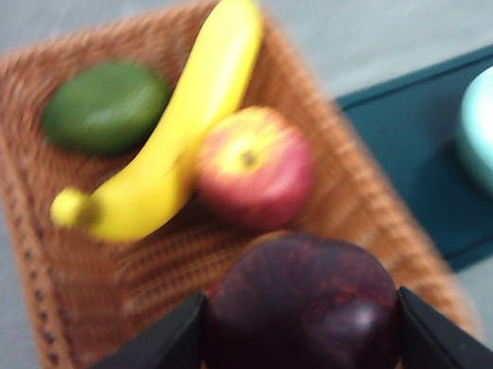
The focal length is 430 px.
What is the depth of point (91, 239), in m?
0.267
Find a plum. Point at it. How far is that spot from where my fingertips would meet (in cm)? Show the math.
Where the fingertips would meet: pixel (306, 302), depth ≈ 12.3 cm
Plum: pixel (304, 328), depth ≈ 10.2 cm
Ahead = object depth - fingertip depth = 10.2 - 12.3 = -2.1 cm
Right of the fingertips ≈ -0.1 cm
Down from the fingertips ≈ 0.1 cm
Straight-line distance = sqrt(ahead^2 + right^2 + down^2) = sqrt((-2.1)^2 + (-0.1)^2 + 0.1^2) = 2.1 cm
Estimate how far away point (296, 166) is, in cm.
24.7
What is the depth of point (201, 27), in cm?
30.0
